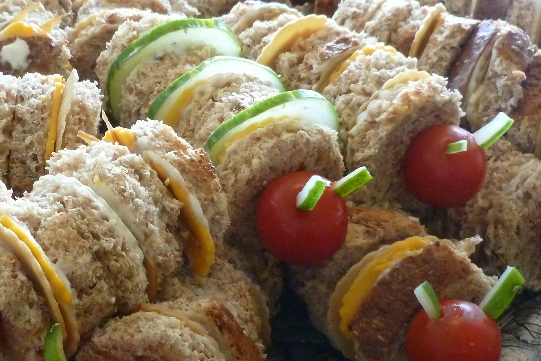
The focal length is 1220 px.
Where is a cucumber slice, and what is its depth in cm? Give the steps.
Pixel: (165, 45)
Endpoints: (105, 79), (226, 24)
Apparent size = √((226 - 105)² + (79 - 24)²) = 133 px
Real size ≈ 4.5 cm
Distance = focal length × real size / apparent size = 1220 × 4.5 / 133 = 41.3 cm
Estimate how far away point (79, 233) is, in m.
0.320
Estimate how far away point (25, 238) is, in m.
0.311
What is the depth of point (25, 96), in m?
0.360
